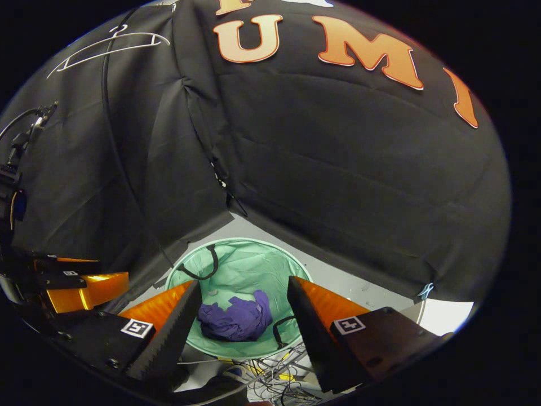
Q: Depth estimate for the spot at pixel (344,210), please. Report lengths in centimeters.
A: 80.6 centimeters
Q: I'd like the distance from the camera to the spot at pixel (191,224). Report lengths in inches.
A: 41.9 inches
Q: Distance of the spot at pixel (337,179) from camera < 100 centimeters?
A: yes
